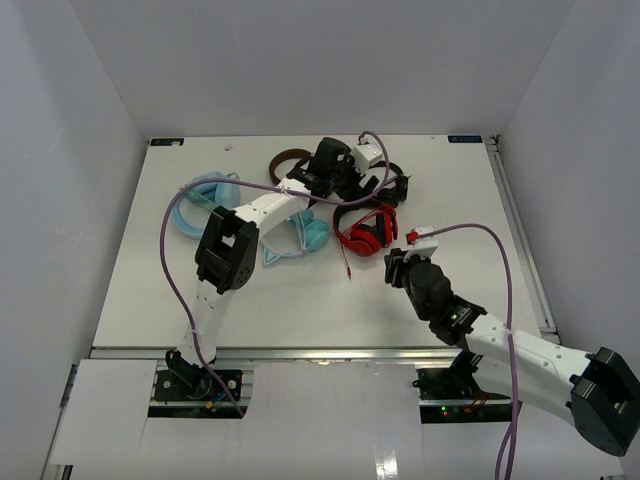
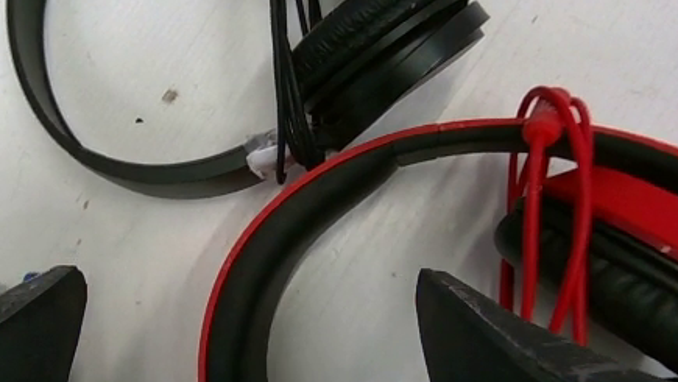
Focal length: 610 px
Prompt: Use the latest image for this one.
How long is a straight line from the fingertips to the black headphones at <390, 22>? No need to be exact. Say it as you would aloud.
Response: ninety-one millimetres

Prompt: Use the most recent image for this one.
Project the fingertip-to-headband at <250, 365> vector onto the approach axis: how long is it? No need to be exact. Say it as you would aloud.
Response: thirteen millimetres

